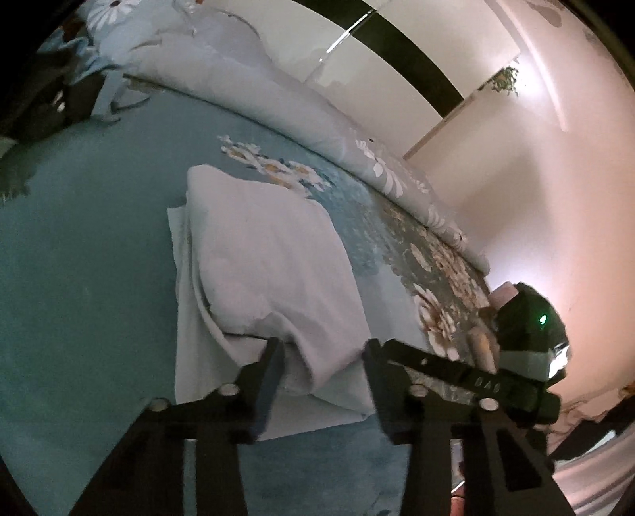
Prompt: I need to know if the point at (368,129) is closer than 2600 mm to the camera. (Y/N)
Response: Y

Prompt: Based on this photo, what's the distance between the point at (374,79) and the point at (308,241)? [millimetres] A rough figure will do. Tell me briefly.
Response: About 1834 mm, straight-line.

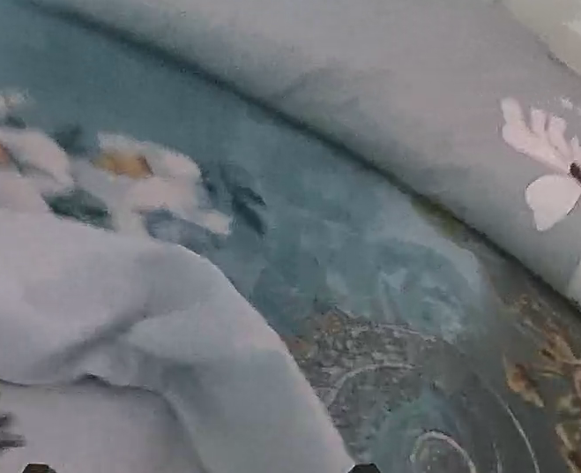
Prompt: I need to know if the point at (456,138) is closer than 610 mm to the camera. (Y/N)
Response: Y

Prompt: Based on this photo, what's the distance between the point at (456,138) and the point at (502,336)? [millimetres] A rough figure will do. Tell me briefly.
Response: About 133 mm, straight-line.

